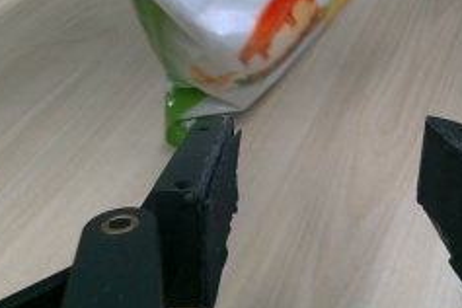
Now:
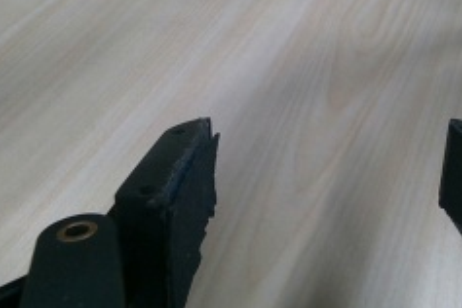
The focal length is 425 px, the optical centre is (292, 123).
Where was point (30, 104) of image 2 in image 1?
[38, 210]
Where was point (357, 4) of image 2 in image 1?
[377, 92]
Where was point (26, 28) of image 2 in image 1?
[36, 118]
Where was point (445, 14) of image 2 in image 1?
out of view
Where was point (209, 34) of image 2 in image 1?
hidden
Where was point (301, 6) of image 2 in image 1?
[319, 94]
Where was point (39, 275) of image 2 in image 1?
on the gripper
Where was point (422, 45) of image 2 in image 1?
hidden
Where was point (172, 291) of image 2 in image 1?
on the gripper
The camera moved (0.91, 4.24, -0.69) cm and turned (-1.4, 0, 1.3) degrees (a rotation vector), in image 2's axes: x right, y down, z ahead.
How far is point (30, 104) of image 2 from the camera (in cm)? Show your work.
Match in image 1: (38, 210)
Lens distortion: small
Corrected for the turn = (38, 210) rotated by (1.4, 0, -1.3) degrees = (41, 205)
Parallax in y = 205 - 104 = 101 px
Pixels from centre = 205 - 123 = 82 px
Depth = (focal length · move down - pixels from centre · move ahead) / parallax = (425 · 4.24 - 82 · (-0.69)) / 101 = (1802 - (-56.58)) / 101 = 1858.58 / 101 = 18.4 cm
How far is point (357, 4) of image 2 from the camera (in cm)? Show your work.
Match in image 1: (377, 92)
Lens distortion: small
Corrected for the turn = (377, 92) rotated by (1.4, 0, -1.3) degrees = (376, 80)
Parallax in y = 80 - 4 = 76 px
Pixels from centre = 80 - 123 = -43 px
Depth = (focal length · move down - pixels from centre · move ahead) / parallax = (425 · 4.24 - (-43) · (-0.69)) / 76 = (1802 - 29.67) / 76 = 1772.33 / 76 = 23.3 cm
